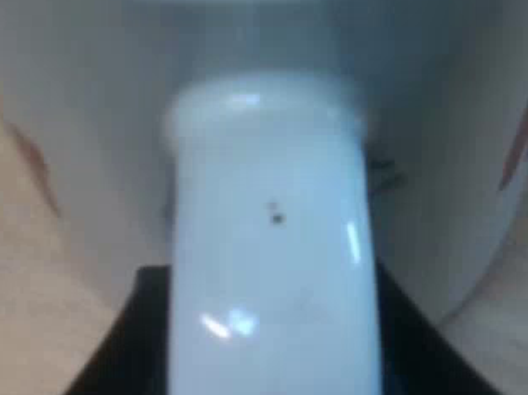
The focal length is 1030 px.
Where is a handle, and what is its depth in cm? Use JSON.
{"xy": [275, 389], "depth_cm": 7.8}
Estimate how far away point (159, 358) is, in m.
0.09
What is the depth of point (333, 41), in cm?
9.0
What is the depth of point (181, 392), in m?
0.08
